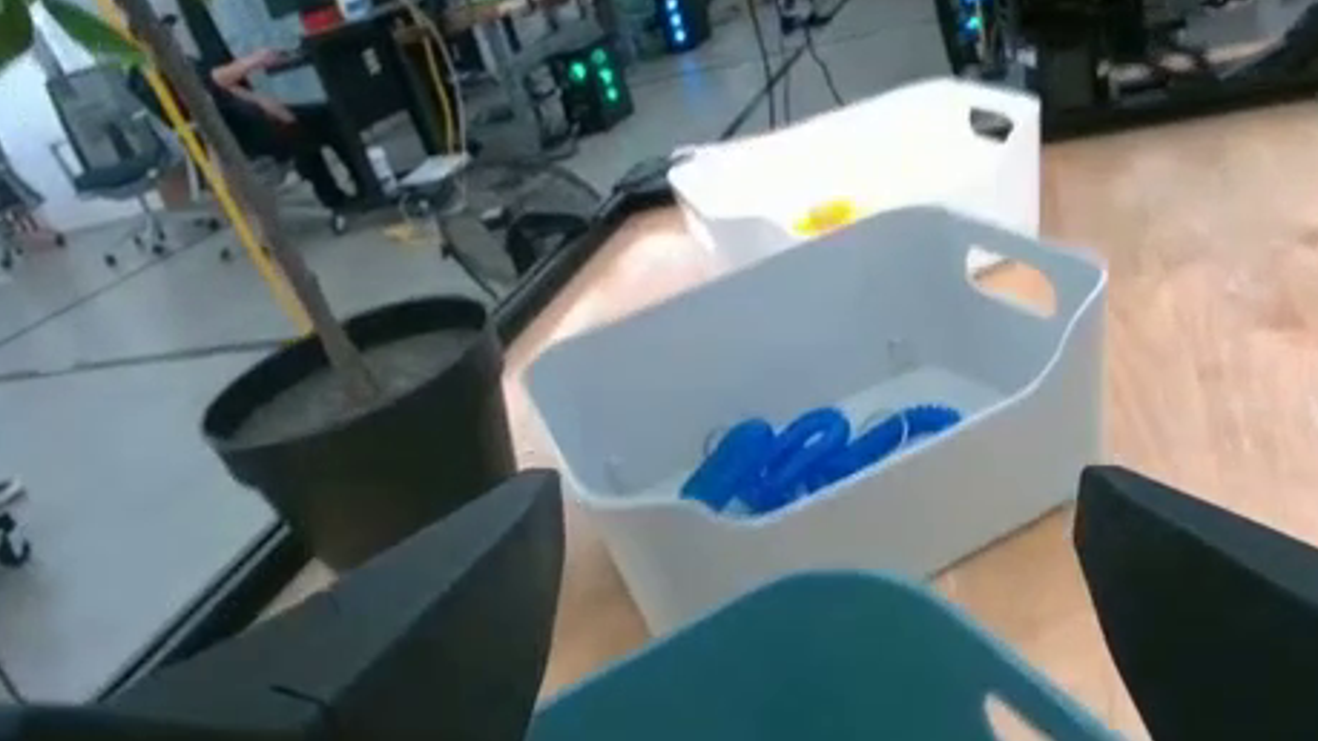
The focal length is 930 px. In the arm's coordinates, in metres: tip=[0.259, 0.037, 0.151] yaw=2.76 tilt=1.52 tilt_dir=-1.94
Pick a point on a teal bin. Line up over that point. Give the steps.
Teal bin: pixel (785, 728)
Spot straight below the gripper: below the image
Error right in the image ≈ -0.024 m
Error up in the image ≈ 0.080 m
Image right, in the arm's axes = (cos(yaw), sin(yaw)) = (cos(2.76), sin(2.76)) = (-0.928, 0.372)
Image up, in the arm's axes = (-sin(yaw), cos(yaw)) = (-0.372, -0.928)
Move = error right × image right + error up × image up = -0.024 × (-0.928, 0.372) + 0.080 × (-0.372, -0.928) = (-0.007, -0.083) m
Target = tip + move = (0.259, 0.037) + (-0.007, -0.083) = (0.252, -0.046) m
Distance to move = √((-0.007)² + (-0.083)²) = 0.083 m
Lined up before moving (within 0.02 m)? 0.083 ≥ 0.02, so no
